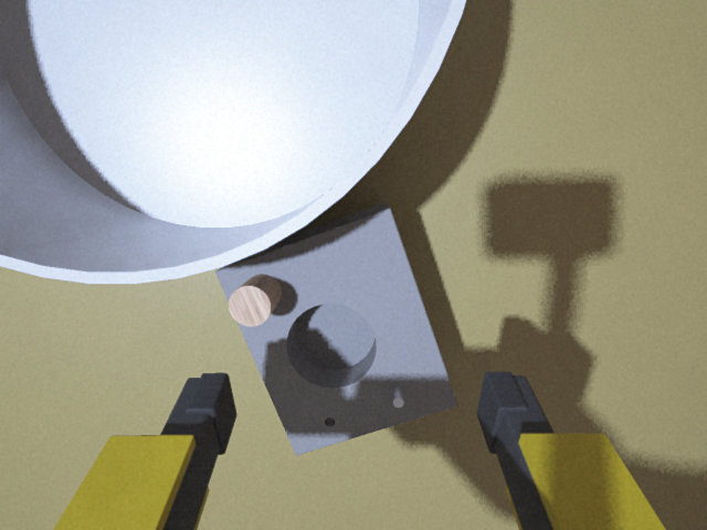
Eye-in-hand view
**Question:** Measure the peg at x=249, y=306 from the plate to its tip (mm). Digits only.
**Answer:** 20

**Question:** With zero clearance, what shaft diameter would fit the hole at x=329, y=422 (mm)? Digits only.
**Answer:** 5

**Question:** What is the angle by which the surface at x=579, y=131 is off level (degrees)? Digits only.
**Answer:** 0

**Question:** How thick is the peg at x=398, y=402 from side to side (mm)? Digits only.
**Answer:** 5

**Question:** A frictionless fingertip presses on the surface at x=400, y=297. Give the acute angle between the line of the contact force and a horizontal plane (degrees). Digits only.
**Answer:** 90

